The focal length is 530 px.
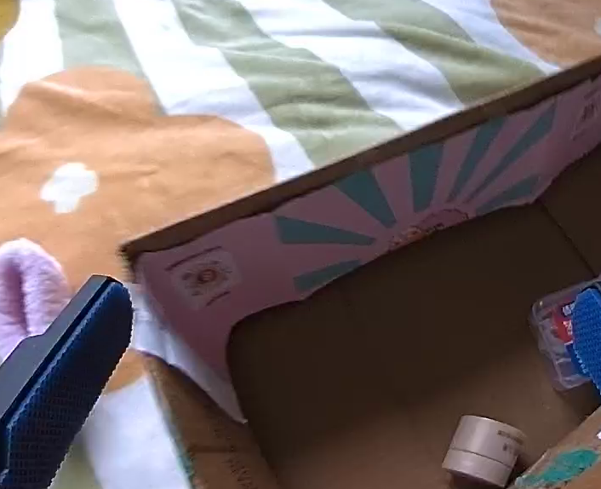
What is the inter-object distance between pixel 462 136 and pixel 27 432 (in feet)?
0.68

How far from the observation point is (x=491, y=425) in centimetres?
22.4

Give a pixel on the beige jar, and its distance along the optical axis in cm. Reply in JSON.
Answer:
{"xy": [482, 452], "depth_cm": 21.9}

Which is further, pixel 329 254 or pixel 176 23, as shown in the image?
pixel 176 23

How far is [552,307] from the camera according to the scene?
25.3 cm

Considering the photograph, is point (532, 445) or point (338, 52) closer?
point (532, 445)

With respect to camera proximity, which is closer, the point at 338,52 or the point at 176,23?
the point at 338,52

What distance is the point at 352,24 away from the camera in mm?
442

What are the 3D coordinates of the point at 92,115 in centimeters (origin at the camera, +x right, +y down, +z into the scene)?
(-17.2, -9.8, 39.5)

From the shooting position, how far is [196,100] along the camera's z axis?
39.6 cm

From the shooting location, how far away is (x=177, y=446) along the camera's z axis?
16.8cm

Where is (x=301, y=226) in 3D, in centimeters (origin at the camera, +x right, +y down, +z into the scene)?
(0.1, -0.8, 23.0)

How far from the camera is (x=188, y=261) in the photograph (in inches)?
8.83

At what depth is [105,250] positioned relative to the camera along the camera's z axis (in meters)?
0.32

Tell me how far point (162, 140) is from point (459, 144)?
229 mm

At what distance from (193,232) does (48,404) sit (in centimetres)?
13.0

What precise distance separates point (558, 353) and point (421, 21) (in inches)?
12.60

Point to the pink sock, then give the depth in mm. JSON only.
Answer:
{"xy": [18, 295], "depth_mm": 267}

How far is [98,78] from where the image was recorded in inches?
16.57
